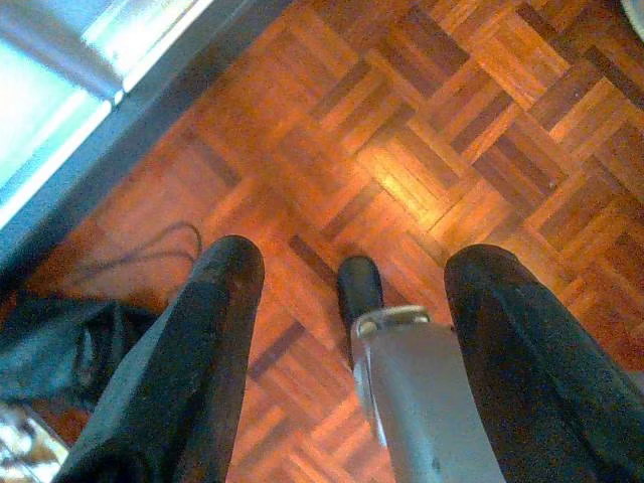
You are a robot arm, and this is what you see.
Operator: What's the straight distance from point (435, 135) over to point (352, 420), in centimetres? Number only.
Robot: 47.9
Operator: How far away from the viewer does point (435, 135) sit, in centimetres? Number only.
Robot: 65.9
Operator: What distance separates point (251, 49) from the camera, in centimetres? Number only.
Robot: 65.8
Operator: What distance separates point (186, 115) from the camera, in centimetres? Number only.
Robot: 66.7
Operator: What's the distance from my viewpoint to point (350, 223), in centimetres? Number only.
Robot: 66.3
